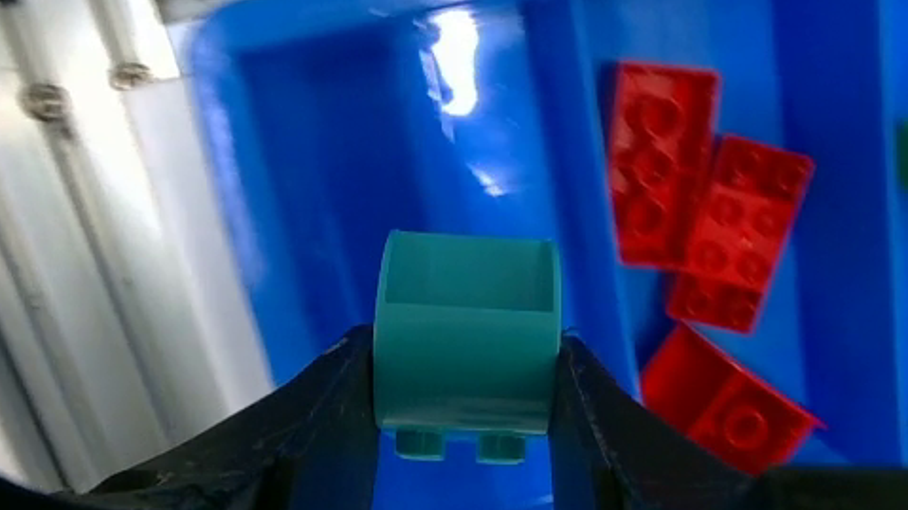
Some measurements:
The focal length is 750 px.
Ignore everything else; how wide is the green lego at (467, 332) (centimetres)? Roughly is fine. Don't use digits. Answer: three centimetres
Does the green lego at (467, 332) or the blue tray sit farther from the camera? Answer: the blue tray
